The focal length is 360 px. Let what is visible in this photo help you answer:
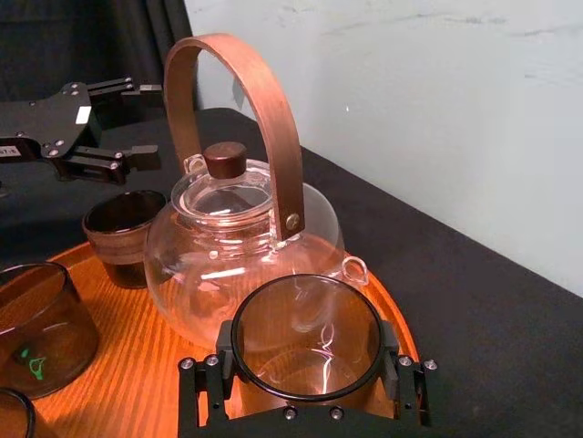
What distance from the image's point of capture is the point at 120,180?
271mm

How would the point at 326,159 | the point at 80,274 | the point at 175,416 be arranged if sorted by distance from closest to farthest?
the point at 175,416 < the point at 80,274 < the point at 326,159

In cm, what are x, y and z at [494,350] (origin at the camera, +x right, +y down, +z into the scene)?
(13.9, 8.7, 24.5)

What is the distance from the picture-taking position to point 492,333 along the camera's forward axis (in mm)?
257

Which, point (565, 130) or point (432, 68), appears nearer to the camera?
point (565, 130)

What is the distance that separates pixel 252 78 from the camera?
18.2 centimetres

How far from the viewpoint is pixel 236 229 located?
0.219m

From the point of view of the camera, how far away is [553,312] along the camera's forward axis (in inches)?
10.60

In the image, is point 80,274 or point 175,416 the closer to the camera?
point 175,416

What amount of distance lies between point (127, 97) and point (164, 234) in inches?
6.28

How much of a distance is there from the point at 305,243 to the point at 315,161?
31.5 cm

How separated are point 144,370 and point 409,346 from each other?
18.0cm

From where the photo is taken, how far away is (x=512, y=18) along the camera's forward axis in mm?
268

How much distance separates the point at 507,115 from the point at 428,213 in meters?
0.135

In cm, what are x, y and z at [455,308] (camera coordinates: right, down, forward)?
(12.6, 6.6, 27.9)

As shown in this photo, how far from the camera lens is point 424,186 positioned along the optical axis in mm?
394

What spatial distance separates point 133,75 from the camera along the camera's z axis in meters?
0.934

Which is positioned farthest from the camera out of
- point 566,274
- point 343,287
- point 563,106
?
point 566,274

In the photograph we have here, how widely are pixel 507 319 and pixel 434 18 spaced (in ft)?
0.869

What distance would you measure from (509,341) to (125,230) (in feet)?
0.971

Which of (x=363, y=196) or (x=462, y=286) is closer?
(x=462, y=286)

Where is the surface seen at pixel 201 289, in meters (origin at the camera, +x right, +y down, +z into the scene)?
(-0.056, 0.040, 0.221)

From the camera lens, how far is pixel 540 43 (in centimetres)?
25.7
